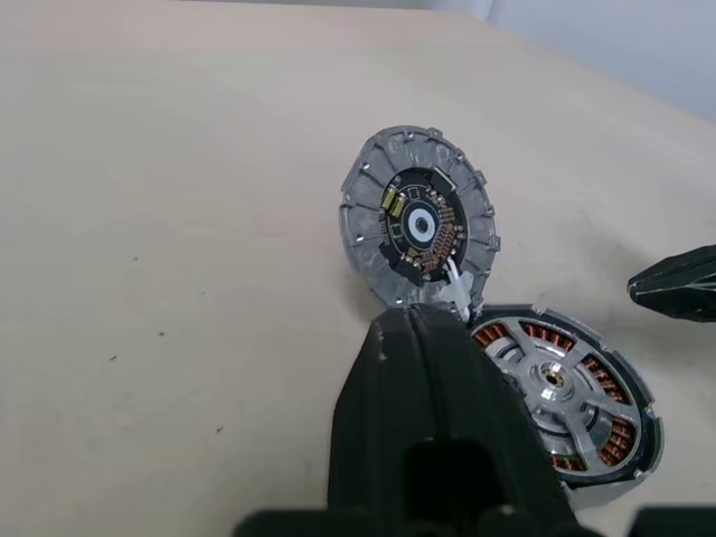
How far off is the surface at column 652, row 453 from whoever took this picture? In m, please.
The camera is 0.161 metres from the surface at column 652, row 453.

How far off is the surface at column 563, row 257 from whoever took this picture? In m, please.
The camera is 0.291 metres from the surface at column 563, row 257.

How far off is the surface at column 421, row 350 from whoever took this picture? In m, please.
The camera is 0.073 metres from the surface at column 421, row 350.

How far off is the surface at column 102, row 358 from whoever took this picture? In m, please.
The camera is 0.173 metres from the surface at column 102, row 358.

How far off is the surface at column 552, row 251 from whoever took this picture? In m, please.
The camera is 0.294 metres from the surface at column 552, row 251.

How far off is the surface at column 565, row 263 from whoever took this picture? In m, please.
The camera is 0.286 metres from the surface at column 565, row 263.

